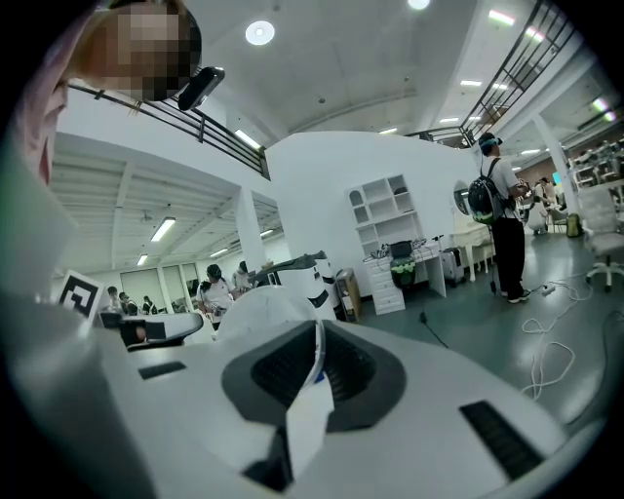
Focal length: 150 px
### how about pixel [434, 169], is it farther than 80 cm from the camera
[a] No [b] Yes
b

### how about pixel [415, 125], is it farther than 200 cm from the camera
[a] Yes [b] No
a

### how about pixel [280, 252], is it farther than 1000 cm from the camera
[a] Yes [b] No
b

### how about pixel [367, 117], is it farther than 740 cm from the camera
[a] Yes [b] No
b

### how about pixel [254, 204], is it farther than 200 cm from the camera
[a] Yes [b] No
a

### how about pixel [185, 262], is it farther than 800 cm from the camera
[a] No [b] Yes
a

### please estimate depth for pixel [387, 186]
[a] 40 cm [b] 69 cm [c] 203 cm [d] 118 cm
c

